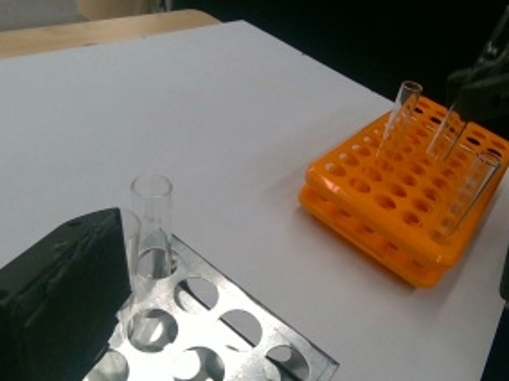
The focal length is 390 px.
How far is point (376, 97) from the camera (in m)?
0.541
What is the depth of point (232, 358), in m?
0.146
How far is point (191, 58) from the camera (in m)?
0.488
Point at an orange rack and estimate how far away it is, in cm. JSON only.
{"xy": [380, 193], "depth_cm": 29.3}
